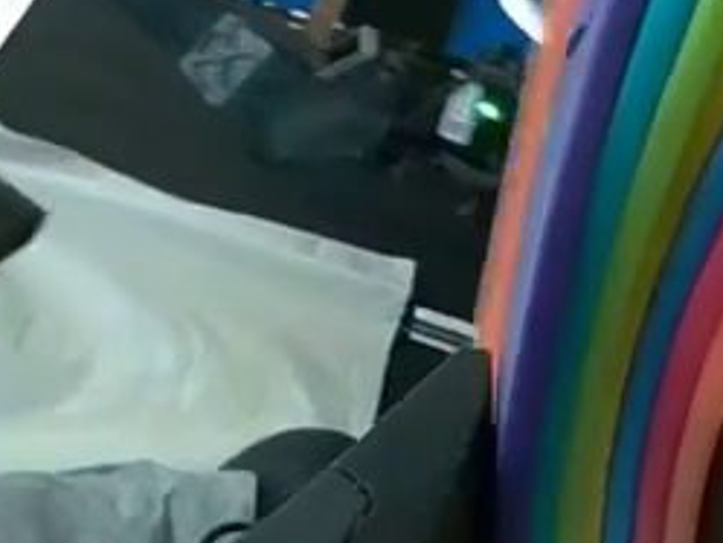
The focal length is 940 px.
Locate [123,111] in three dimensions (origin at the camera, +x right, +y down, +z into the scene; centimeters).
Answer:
(-68.3, -47.1, 285.5)

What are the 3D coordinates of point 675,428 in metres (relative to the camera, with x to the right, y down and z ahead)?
(0.027, 0.013, 0.078)

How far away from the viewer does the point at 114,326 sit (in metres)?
2.506

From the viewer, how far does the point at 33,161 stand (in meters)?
2.773

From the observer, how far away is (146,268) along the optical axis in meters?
2.654

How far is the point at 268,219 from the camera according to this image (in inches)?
113.51

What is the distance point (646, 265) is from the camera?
0.073m

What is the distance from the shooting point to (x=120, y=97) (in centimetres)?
286.5

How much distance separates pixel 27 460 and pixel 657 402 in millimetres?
2308

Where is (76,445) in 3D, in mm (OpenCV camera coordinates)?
(-639, 397, 2276)

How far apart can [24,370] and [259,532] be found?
242.9 centimetres

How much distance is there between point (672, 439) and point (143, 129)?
2.874m

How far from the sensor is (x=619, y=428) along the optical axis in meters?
0.079

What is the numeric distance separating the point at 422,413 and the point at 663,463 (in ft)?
0.072

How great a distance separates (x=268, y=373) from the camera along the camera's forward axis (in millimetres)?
2552

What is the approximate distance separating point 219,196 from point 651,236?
9.217 ft

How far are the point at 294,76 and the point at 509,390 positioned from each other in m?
0.428

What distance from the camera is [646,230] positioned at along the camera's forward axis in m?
0.072
